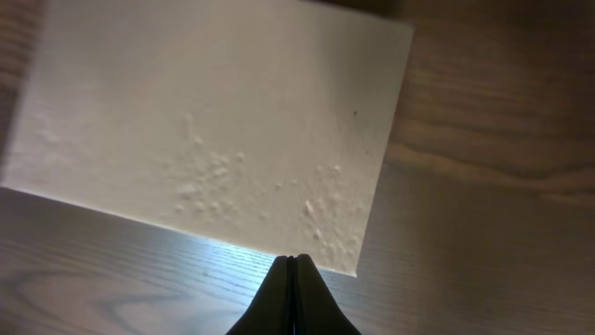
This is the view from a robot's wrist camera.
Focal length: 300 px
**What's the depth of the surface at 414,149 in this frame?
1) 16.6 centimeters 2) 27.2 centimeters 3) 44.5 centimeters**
2

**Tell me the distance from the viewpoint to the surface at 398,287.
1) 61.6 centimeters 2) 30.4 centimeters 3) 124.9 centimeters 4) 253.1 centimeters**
2

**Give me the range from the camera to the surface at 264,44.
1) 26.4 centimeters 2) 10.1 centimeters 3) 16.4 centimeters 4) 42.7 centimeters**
3

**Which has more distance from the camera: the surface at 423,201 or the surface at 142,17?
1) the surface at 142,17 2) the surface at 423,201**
2

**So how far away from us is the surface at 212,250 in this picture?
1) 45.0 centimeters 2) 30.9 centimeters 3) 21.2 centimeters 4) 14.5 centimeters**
2

